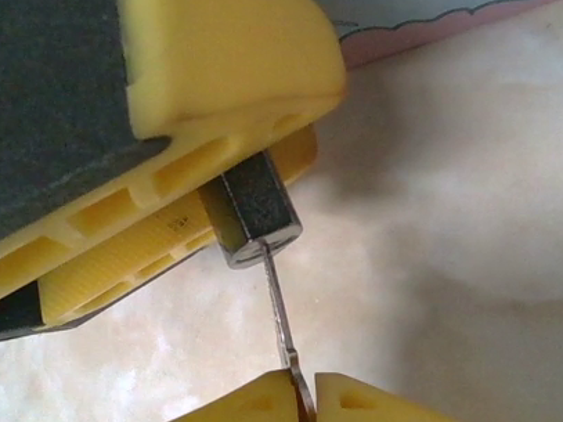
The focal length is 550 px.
What's the z-distance of the spot at [371, 321] from the camera?
The estimated depth of the spot at [371, 321] from the camera is 11 centimeters.
Depth to the spot at [184, 406], please.
In this image, the depth of the spot at [184, 406] is roughly 15 centimeters.
The spot at [143, 371] is how far from the spot at [371, 321]?
Measured point to point, the spot at [371, 321] and the spot at [143, 371] are 8 centimeters apart.
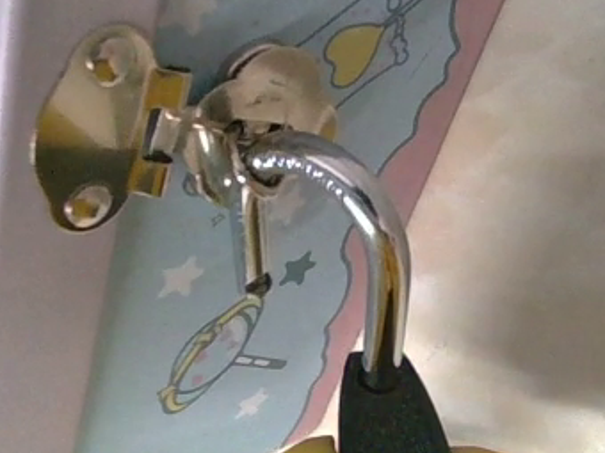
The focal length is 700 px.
What's the z-distance of the spot at [11, 73] from the camera?
The estimated depth of the spot at [11, 73] from the camera is 7 centimeters.
Depth to the spot at [73, 183], please.
In this image, the depth of the spot at [73, 183] is roughly 7 centimeters.
The spot at [242, 324] is how far from the spot at [161, 203]?
Measured point to point, the spot at [161, 203] and the spot at [242, 324] are 3 centimeters apart.
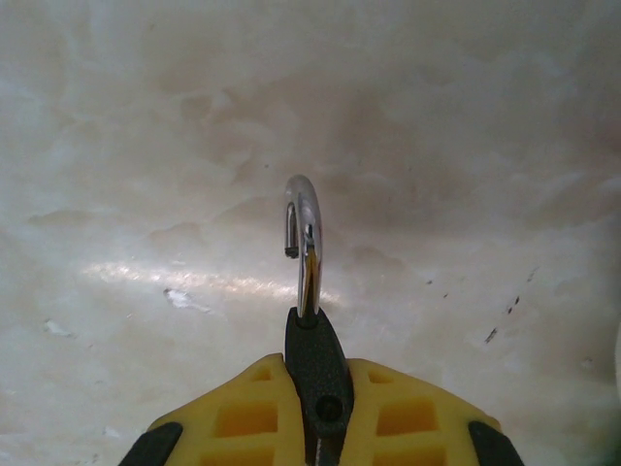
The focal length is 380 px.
What's the z-distance of the spot at [120, 187] from the camera?
The estimated depth of the spot at [120, 187] from the camera is 12 centimeters.
Depth to the spot at [604, 421], please.
In this image, the depth of the spot at [604, 421] is roughly 15 centimeters.
The spot at [604, 421] is how far from the spot at [313, 320]?
Measured point to point, the spot at [313, 320] and the spot at [604, 421] are 15 centimeters apart.
